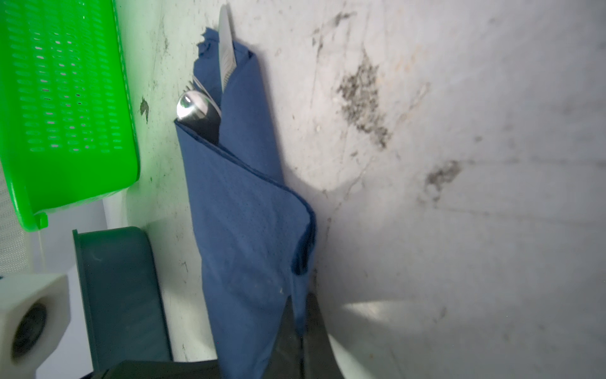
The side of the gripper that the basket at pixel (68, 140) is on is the left.
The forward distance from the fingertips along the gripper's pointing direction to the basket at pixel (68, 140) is 0.150 metres.
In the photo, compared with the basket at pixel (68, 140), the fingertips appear lower.
